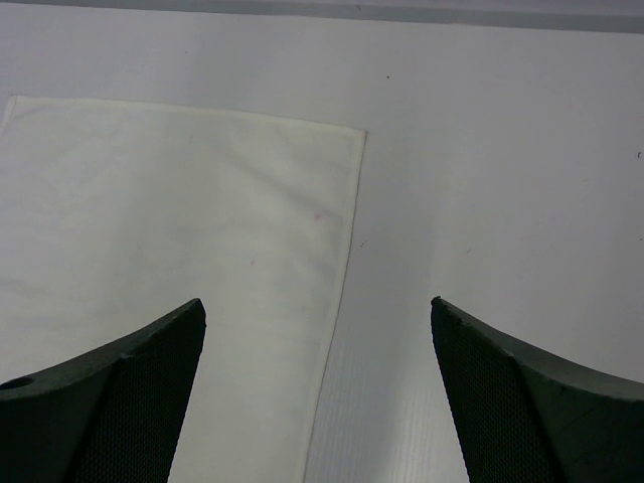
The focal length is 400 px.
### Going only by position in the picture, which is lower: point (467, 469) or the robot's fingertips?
In the picture, point (467, 469) appears lower than the robot's fingertips.

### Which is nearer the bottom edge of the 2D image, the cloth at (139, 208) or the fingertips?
The fingertips are nearer the bottom of the 2D image than the cloth at (139, 208).

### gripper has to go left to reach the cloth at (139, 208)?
yes

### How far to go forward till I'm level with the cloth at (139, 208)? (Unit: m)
Close to 0.247 meters.

